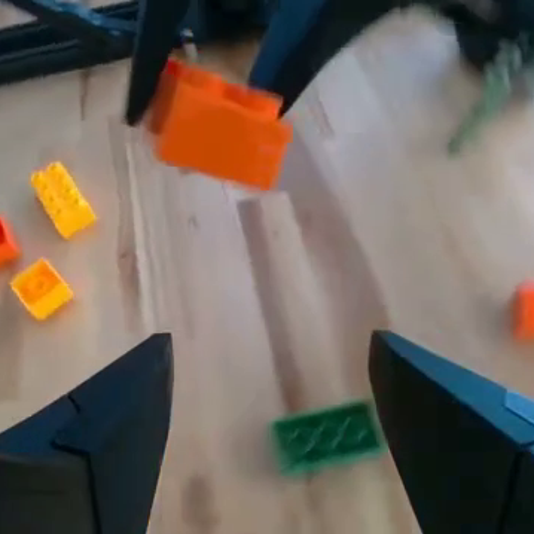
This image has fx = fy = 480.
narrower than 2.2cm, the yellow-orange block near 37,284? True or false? False
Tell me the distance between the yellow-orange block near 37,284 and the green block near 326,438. Close to 23.3cm.
